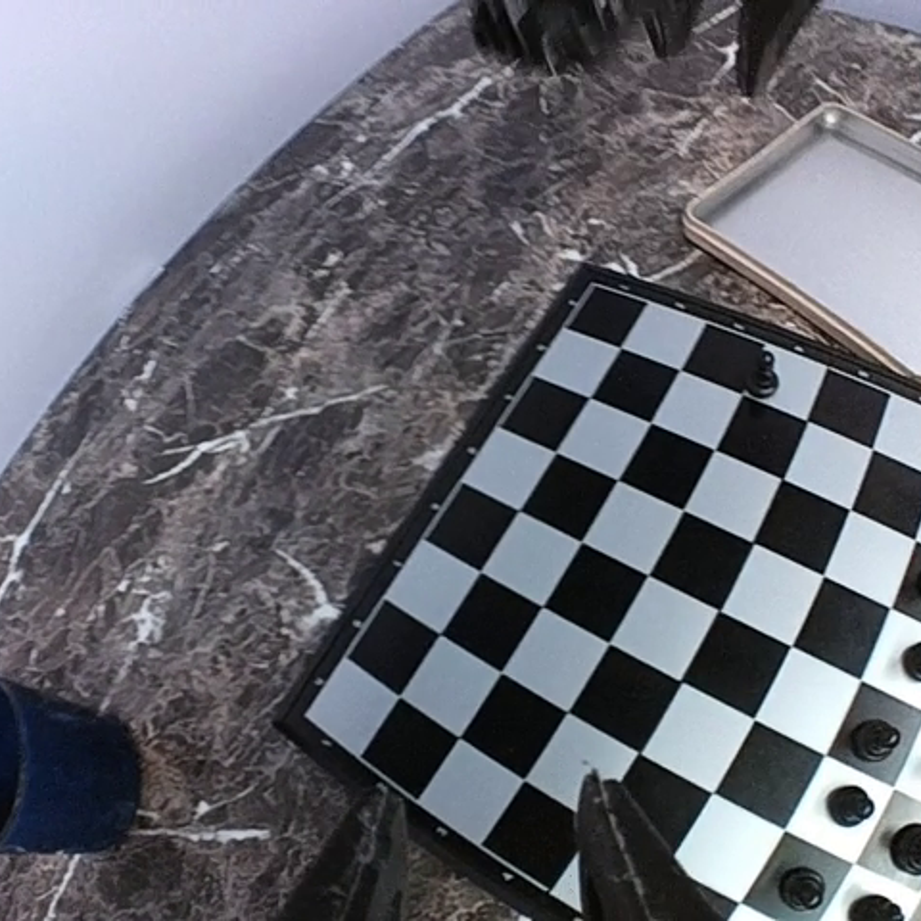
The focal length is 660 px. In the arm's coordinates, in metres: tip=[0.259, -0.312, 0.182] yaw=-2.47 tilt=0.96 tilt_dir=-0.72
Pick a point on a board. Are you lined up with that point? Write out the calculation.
Board: pixel (649, 576)
Where the gripper would land, going straight down: (600, 802)
Offset right in the image ≈ 0.028 m
Offset up in the image ≈ 0.088 m
Image right, in the arm's axes = (cos(yaw), sin(yaw)) = (cos(-2.47), sin(-2.47)) = (-0.783, -0.622)
Image up, in the arm's axes = (-sin(yaw), cos(yaw)) = (0.622, -0.783)
Move = offset right × image right + offset up × image up = 0.028 × (-0.783, -0.622) + 0.088 × (0.622, -0.783) = (0.033, -0.086) m
New position = tip + move = (0.259, -0.312) + (0.033, -0.086) = (0.292, -0.398) m
Length of the move = √(0.033² + (-0.086)²) = 0.092 m
Lined up (within 0.02 m)? 0.092 ≥ 0.02, so no
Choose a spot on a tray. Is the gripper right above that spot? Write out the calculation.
Tray: pixel (862, 229)
Where the gripper would land, going straight down: (600, 802)
Offset right in the image ≈ 0.186 m
Offset up in the image ≈ 0.275 m
Image right, in the arm's axes = (cos(yaw), sin(yaw)) = (cos(-2.47), sin(-2.47)) = (-0.783, -0.622)
Image up, in the arm's axes = (-sin(yaw), cos(yaw)) = (0.622, -0.783)
Move = offset right × image right + offset up × image up = 0.186 × (-0.783, -0.622) + 0.275 × (0.622, -0.783) = (0.025, -0.331) m
New position = tip + move = (0.259, -0.312) + (0.025, -0.331) = (0.284, -0.643) m
Length of the move = √(0.025² + (-0.331)²) = 0.332 m
Lined up (within 0.02 m)? 0.332 ≥ 0.02, so no
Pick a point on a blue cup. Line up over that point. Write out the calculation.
Blue cup: pixel (35, 772)
Where the gripper would land, going straight down: (600, 802)
Offset right in the image ≈ -0.232 m
Offset up in the image ≈ -0.006 m (measured parallel to the ground, though from here the point appears above the landing spot)
Image right, in the arm's axes = (cos(yaw), sin(yaw)) = (cos(-2.47), sin(-2.47)) = (-0.783, -0.622)
Image up, in the arm's axes = (-sin(yaw), cos(yaw)) = (0.622, -0.783)
Move = offset right × image right + offset up × image up = -0.232 × (-0.783, -0.622) + (-0.006) × (0.622, -0.783) = (0.178, 0.149) m
New position = tip + move = (0.259, -0.312) + (0.178, 0.149) = (0.437, -0.163) m
Length of the move = √(0.178² + 0.149²) = 0.232 m
Lined up before the move (within 0.02 m)? 0.232 ≥ 0.02, so no
